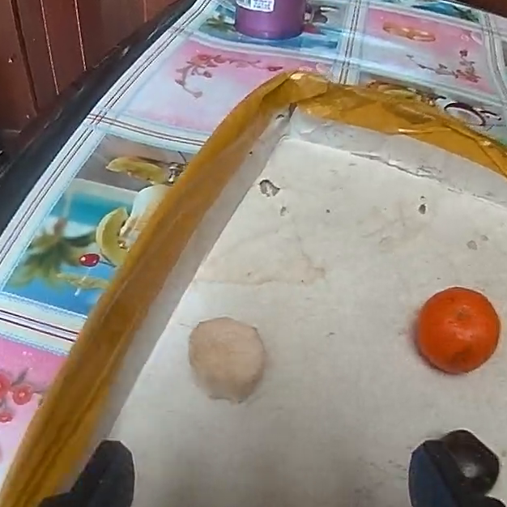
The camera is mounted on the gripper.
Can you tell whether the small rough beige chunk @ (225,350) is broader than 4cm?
nope
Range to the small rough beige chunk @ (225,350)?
approx. 0.182m
